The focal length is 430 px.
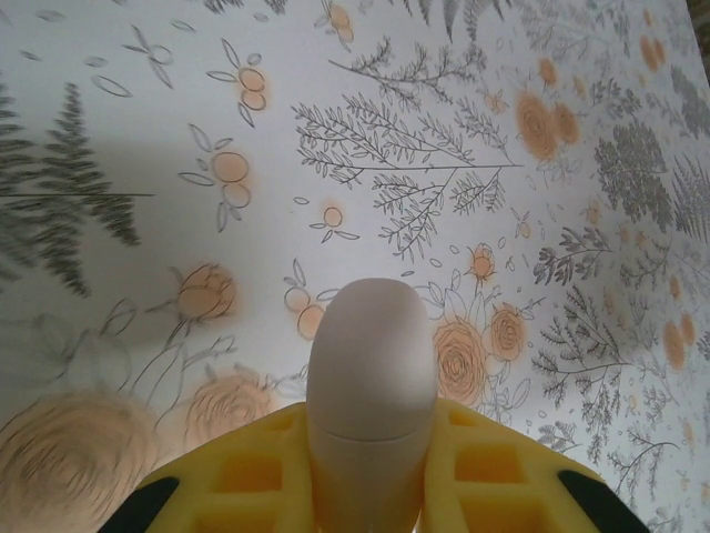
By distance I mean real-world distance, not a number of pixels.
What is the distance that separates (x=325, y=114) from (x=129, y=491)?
0.146 metres

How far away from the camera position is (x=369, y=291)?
7.3cm

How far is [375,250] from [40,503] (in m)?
0.131

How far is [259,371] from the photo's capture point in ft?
0.466

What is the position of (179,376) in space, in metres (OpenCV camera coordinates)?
(-0.053, 0.033, 0.127)

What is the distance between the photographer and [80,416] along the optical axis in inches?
4.40

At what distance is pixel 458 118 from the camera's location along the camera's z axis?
232mm

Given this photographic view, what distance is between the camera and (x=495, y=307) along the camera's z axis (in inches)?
8.70

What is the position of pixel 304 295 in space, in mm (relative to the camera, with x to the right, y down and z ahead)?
(-20, 10, 157)

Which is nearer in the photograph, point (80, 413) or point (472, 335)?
point (80, 413)

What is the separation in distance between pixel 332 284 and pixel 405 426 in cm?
10.5

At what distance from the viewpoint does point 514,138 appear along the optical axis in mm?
261

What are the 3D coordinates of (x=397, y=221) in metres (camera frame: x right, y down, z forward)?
(0.017, -0.020, 0.191)

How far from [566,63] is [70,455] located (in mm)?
375

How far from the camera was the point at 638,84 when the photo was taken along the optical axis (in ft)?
1.354

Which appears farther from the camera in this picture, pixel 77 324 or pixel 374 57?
pixel 374 57

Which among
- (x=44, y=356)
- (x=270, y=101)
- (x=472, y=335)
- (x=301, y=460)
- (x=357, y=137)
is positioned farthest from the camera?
(x=472, y=335)

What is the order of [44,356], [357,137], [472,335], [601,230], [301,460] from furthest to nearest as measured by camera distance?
[601,230], [472,335], [357,137], [44,356], [301,460]

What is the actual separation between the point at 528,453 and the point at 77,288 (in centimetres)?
11.7

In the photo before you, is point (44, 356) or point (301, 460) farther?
point (44, 356)

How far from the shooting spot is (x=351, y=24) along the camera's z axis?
0.643 feet

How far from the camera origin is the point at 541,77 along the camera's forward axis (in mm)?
297

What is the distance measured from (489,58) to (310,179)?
16.5 centimetres
